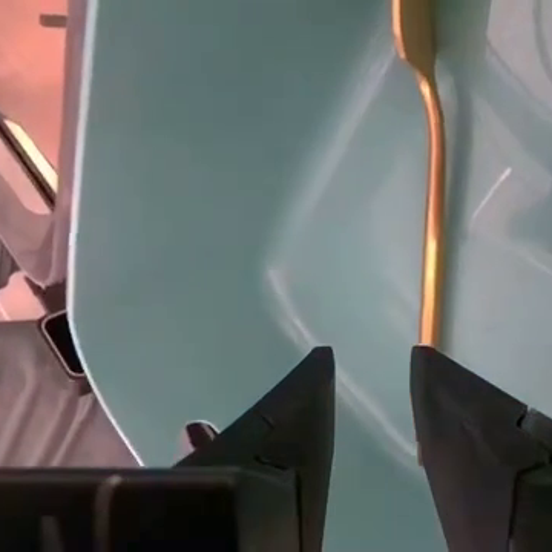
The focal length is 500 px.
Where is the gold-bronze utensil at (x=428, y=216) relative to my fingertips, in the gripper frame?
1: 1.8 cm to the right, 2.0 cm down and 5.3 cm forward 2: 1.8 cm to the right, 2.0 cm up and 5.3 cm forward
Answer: 2
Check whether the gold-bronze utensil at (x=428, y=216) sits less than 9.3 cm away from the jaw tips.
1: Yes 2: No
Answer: 1
